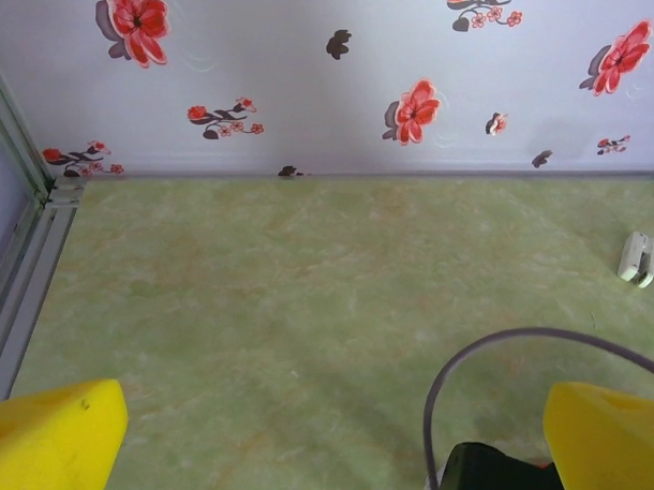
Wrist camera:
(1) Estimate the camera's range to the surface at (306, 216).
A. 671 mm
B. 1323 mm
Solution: A
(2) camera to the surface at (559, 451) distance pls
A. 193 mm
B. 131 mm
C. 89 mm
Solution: C
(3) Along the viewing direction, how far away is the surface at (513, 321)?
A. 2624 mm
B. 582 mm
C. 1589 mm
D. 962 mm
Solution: B
